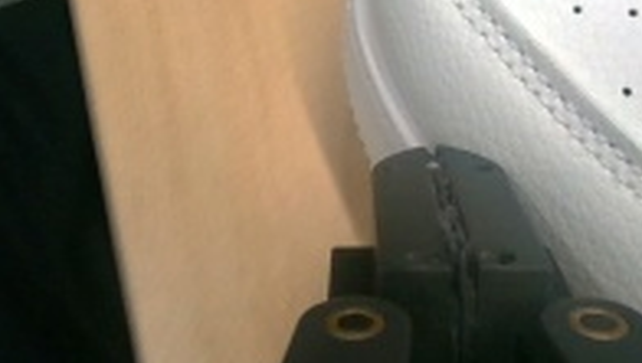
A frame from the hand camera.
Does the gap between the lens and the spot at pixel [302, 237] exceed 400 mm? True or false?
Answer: False.
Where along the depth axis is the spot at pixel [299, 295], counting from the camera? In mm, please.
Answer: 139
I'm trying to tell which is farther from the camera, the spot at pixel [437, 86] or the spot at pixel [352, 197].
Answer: spot at pixel [352, 197]
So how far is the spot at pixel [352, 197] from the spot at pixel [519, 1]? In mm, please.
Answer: 54
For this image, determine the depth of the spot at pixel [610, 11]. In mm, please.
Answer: 108
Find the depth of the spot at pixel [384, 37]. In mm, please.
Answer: 130
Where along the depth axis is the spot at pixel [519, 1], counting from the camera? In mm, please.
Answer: 110
